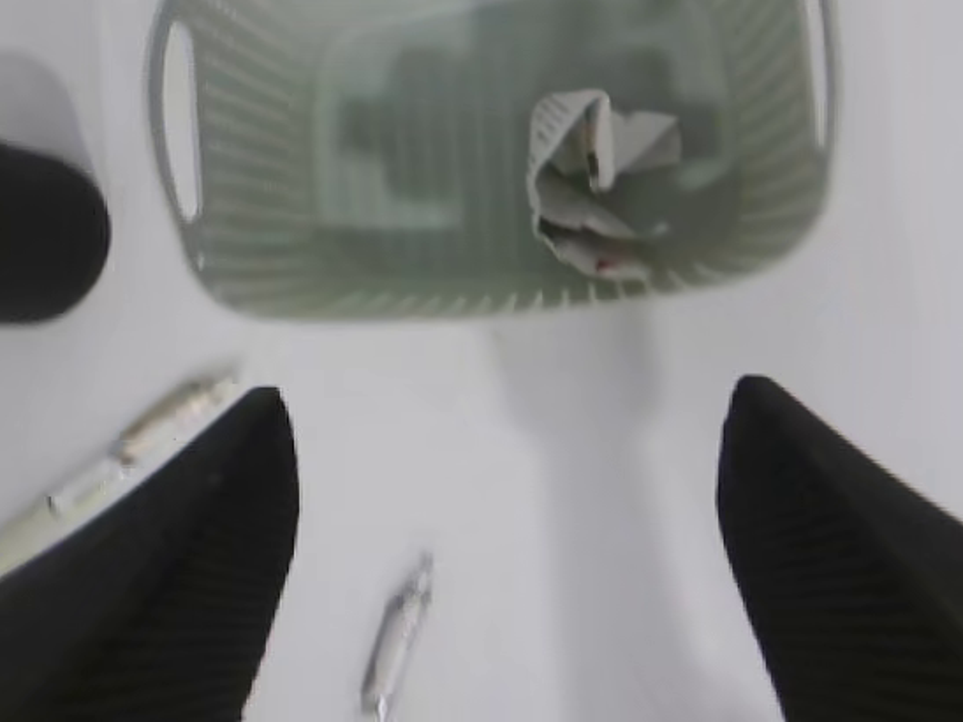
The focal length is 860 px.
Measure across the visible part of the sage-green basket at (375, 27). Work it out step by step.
Physical span ≈ 25.2 cm
Edges: (150, 97), (835, 97)
Span in the image = 835 − 150 = 685 px
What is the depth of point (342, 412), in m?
0.358
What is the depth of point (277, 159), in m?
0.341
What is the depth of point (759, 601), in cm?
10.7
